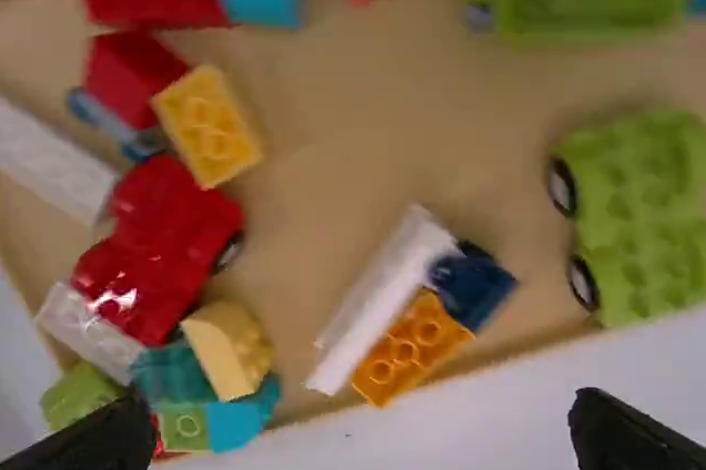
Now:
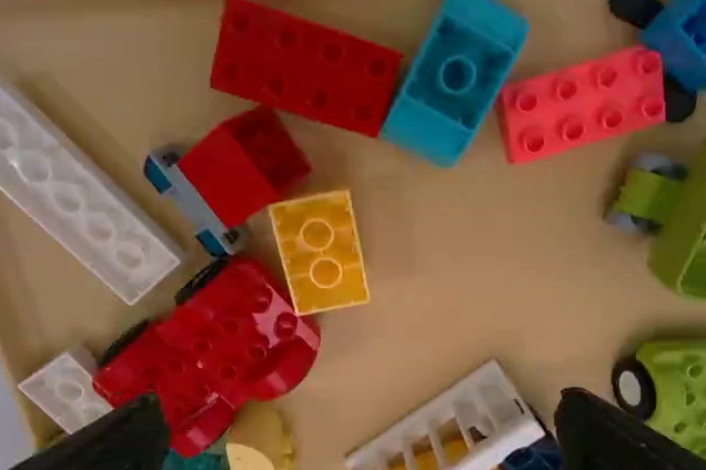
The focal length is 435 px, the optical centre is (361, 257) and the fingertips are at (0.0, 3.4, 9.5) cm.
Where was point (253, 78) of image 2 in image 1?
[125, 5]
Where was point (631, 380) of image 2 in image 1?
[561, 184]
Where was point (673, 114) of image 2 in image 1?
out of view
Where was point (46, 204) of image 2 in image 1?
[13, 159]
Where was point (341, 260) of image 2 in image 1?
[227, 130]
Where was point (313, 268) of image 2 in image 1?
[206, 144]
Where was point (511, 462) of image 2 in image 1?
[445, 288]
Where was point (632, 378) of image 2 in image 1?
[561, 181]
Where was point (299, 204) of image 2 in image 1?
[177, 90]
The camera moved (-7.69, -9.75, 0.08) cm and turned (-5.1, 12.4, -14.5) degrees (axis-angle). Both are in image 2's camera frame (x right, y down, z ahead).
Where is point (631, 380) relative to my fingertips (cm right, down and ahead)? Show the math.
Same point in image 1: (561, 184)
Lens distortion: small
Without the rotation = (561, 184) rotated by (5.1, -12.4, 14.5) degrees = (474, 189)
Shift in y = 189 - 380 = -191 px
Pixels from centre = 189 - 257 = -68 px
Depth = (focal length * move down - pixels from centre * move ahead) / shift = (435 * (-9.75) - (-68) * 0.08) / (-191) = (-4241.25 - (-5.44)) / (-191) = -4235.81 / (-191) = 22.2 cm
Right of the camera: about 14.0 cm
Down from the camera: about 6.4 cm
Offset = (right, down, depth) - fingertips = (14.0, 6.4, 22.2) - (0.0, 3.4, 9.5) = (14.0, 3.0, 12.7) cm
If I closed now, would that point be between the fingertips? no
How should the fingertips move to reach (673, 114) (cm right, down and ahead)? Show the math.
Same point in image 1: out of view, so can't triangulate
Depth by eye: about 18.0 cm
Right of the camera: about 13.1 cm
Down from the camera: about -6.0 cm
Offset = (right, down, depth) - fingertips = (13.1, -6.0, 18.0) - (0.0, 3.4, 9.5) = (13.1, -9.4, 8.5) cm
If I closed now, would that point be between the fingertips? no
